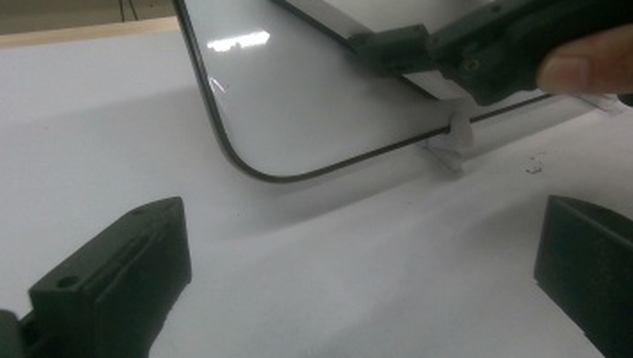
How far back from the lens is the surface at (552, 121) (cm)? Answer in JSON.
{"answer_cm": 29.1}
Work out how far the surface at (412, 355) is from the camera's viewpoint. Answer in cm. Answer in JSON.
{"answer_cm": 15.4}
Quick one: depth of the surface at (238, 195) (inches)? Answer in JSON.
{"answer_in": 8.5}
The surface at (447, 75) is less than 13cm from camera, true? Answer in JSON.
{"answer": false}
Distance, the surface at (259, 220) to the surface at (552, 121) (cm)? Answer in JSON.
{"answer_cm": 23.7}
